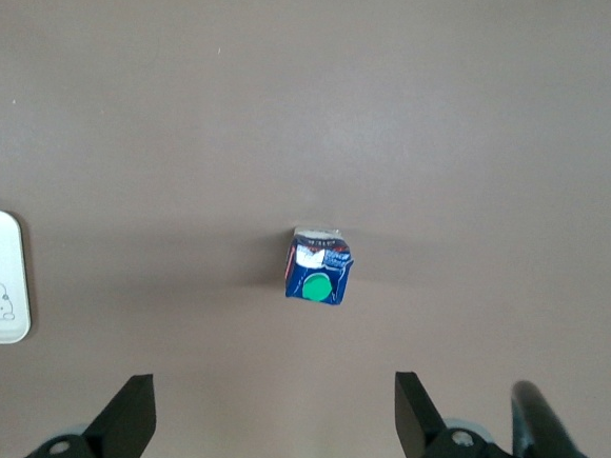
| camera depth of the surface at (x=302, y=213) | 660 millimetres |
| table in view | Yes |
